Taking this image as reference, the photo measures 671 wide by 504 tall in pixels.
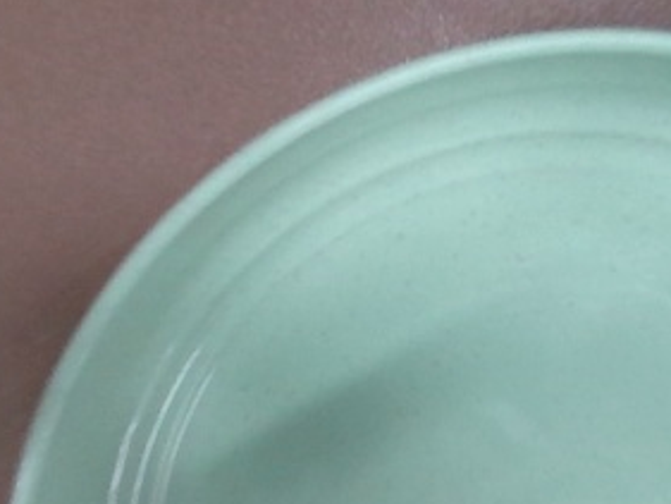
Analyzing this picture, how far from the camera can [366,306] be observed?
0.171 metres

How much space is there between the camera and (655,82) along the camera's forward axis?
15.4 centimetres

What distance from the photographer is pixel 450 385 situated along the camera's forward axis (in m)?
0.172

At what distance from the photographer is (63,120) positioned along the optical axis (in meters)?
0.173

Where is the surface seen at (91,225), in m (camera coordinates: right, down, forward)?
(-0.044, -0.004, 0.174)

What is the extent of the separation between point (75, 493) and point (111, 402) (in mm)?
17

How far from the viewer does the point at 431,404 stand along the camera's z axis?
0.564 feet

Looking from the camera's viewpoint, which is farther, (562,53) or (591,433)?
(591,433)

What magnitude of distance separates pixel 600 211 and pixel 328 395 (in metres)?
0.060

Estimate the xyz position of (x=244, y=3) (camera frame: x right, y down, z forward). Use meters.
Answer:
(-0.016, -0.043, 0.172)

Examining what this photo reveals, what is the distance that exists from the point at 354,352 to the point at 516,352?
3.1cm

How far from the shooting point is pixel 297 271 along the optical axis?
0.551 feet

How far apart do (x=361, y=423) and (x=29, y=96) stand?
3.30 inches

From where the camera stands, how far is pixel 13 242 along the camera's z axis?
0.174 meters

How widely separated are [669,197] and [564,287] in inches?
0.98

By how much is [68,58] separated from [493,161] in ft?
0.255

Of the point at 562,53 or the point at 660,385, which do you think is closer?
the point at 562,53

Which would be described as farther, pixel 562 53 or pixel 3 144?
pixel 3 144

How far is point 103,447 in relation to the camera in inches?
6.21

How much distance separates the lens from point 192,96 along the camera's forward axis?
0.567ft

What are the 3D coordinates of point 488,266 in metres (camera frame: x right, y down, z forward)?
(0.028, 0.003, 0.170)
